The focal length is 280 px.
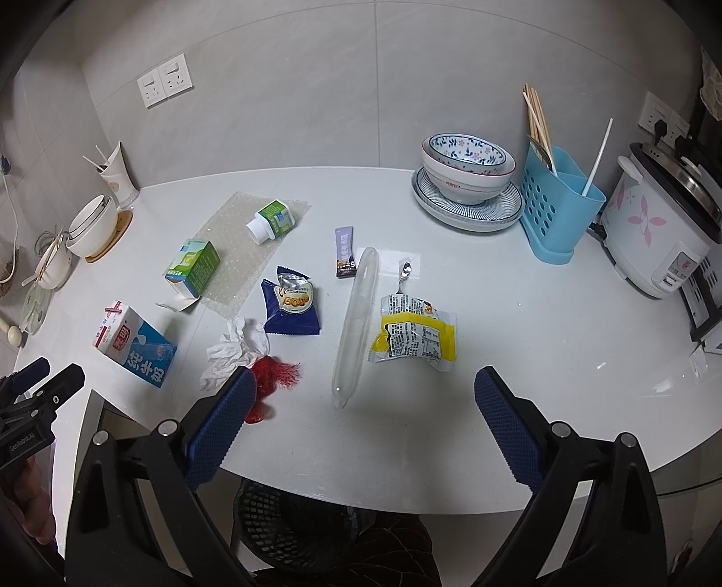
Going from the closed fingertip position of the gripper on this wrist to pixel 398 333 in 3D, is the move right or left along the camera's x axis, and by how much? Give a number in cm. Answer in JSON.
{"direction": "right", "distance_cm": 3.1}

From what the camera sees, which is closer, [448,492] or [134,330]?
[448,492]

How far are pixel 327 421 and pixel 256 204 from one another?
1.292ft

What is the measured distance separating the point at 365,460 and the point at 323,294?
0.671ft

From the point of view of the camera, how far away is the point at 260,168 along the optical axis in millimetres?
548

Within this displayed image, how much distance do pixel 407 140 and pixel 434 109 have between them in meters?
0.082

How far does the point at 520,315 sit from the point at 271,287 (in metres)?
0.314

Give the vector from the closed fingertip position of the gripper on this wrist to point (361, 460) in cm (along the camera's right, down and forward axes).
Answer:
(-0.7, 12.6, 10.8)

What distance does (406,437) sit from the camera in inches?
9.78

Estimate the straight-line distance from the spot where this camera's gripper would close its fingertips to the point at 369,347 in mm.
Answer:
179

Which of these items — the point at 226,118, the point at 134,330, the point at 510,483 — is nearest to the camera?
the point at 510,483

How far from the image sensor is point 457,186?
364 millimetres

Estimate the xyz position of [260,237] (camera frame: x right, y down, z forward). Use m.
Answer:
(-0.156, -0.083, 0.380)

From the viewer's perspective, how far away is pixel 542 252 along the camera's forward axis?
0.361m

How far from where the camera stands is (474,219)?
364mm

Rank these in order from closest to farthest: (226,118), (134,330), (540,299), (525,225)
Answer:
(134,330) < (540,299) < (525,225) < (226,118)

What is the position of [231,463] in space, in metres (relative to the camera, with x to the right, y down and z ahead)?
(-0.145, 0.181, 0.231)

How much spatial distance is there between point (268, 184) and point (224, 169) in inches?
6.46

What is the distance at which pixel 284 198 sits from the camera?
474mm

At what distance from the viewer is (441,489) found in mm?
215

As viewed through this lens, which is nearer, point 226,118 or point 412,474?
point 412,474

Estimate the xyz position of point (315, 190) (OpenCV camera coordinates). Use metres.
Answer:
(-0.097, -0.190, 0.482)

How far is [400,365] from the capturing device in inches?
11.54

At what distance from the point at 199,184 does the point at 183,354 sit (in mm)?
457

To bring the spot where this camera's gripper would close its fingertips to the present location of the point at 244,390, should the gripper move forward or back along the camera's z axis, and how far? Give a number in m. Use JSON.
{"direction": "back", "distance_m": 0.036}

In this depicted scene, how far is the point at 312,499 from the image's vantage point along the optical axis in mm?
216

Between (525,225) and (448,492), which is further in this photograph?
(525,225)
